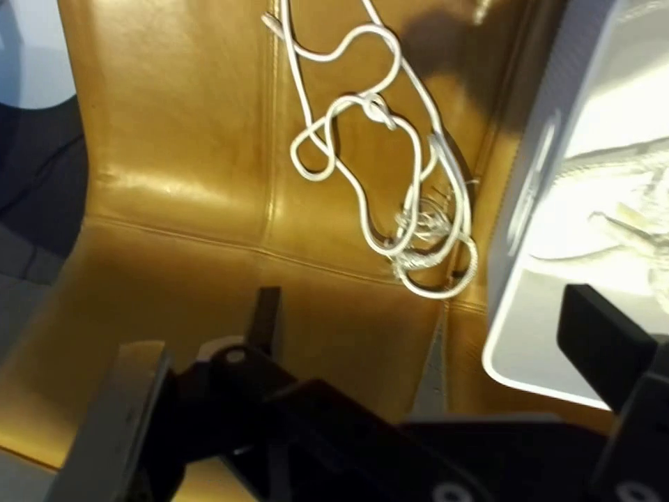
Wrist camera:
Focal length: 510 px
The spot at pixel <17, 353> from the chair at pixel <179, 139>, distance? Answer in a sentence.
That's roughly 10.3in.

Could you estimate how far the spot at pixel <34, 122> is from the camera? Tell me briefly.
Roughly 56.9in from the viewpoint.

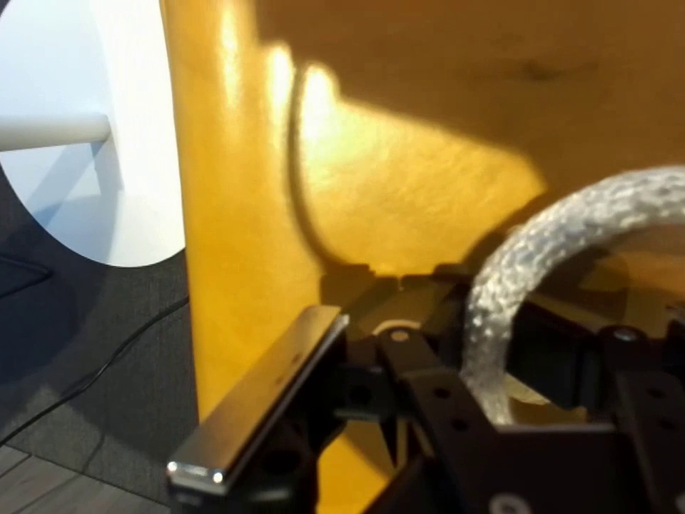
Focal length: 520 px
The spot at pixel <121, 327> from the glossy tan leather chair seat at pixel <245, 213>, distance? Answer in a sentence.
That's roughly 46.7in.

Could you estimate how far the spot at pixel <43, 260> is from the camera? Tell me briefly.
Roughly 50.9in from the viewpoint.

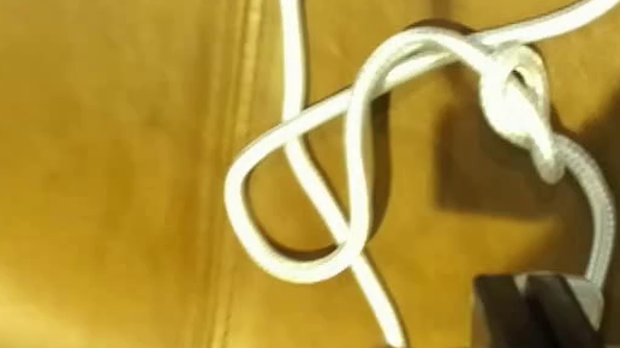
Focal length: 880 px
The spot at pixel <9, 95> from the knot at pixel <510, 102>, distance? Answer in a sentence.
That's roughly 6.7in.

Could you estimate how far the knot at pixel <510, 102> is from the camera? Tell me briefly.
Roughly 9.5in from the viewpoint.

